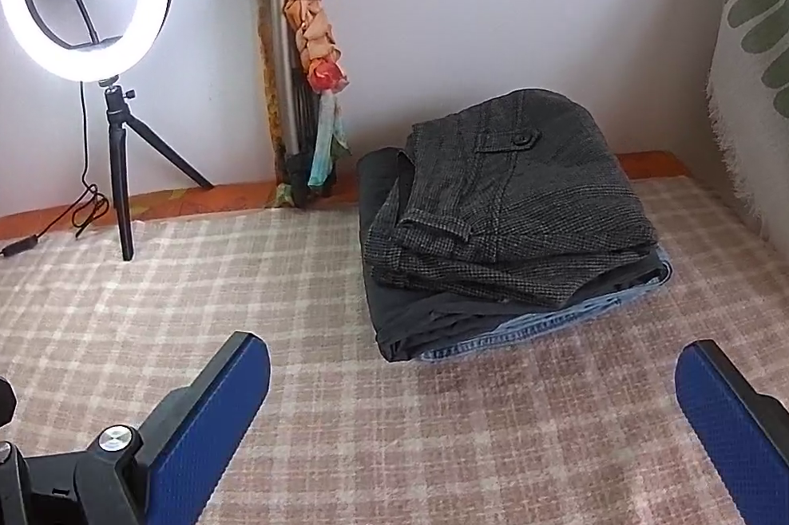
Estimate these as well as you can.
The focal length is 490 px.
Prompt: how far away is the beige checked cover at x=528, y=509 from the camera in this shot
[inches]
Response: 10.8 inches.

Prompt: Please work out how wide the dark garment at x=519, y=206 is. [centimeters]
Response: 23.1 centimeters.

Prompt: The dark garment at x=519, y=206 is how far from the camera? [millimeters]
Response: 389 millimeters.

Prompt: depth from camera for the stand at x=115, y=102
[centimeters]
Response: 48.7 centimeters.

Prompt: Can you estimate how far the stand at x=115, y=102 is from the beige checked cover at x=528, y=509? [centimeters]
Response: 61.0 centimeters.

